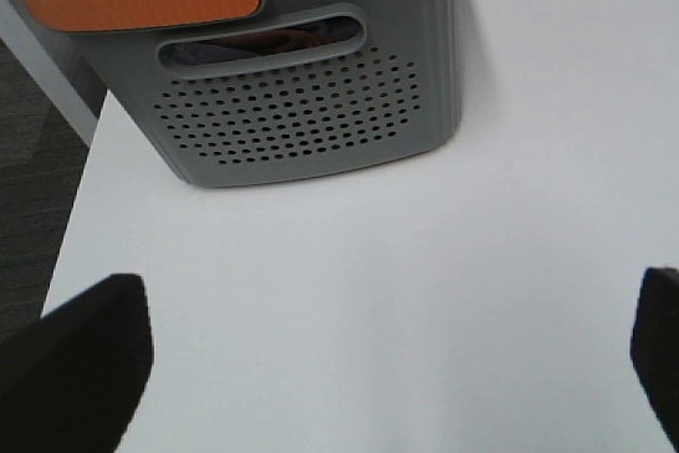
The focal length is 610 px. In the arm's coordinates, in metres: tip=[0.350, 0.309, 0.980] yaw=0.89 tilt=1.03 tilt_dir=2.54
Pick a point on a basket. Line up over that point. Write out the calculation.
Basket: pixel (296, 111)
Where the gripper would land: below the picture
Error right in the picture ≈ -0.082 m
Error up in the picture ≈ 0.220 m
Picture right, in the arm's axes = (cos(yaw), sin(yaw)) = (cos(0.89), sin(0.89)) = (0.629, 0.777)
Picture up, in the arm's axes = (-sin(yaw), cos(yaw)) = (-0.777, 0.629)
Move = error right × picture right + error up × picture up = -0.082 × (0.629, 0.777) + 0.220 × (-0.777, 0.629) = (-0.223, 0.075) m
Target = tip + move = (0.350, 0.309) + (-0.223, 0.075) = (0.127, 0.384) m
Distance to move = √((-0.223)² + 0.075²) = 0.235 m
Already lined up (within 0.02 m)? 0.235 ≥ 0.02, so no
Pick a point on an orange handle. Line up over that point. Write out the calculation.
Orange handle: pixel (134, 0)
Where the gripper would land: below the picture
Error right in the picture ≈ -0.139 m
Error up in the picture ≈ 0.207 m
Picture right, in the arm's axes = (cos(yaw), sin(yaw)) = (cos(0.89), sin(0.89)) = (0.629, 0.777)
Picture up, in the arm's axes = (-sin(yaw), cos(yaw)) = (-0.777, 0.629)
Move = error right × picture right + error up × picture up = -0.139 × (0.629, 0.777) + 0.207 × (-0.777, 0.629) = (-0.248, 0.022) m
Target = tip + move = (0.350, 0.309) + (-0.248, 0.022) = (0.102, 0.331) m
Distance to move = √((-0.248)² + 0.022²) = 0.249 m
Already lined up (within 0.02 m)? 0.249 ≥ 0.02, so no
